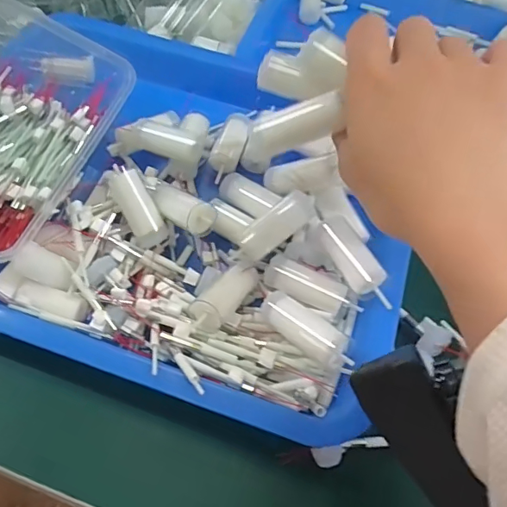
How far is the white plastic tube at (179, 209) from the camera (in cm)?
30.6
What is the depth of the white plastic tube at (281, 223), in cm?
30.0
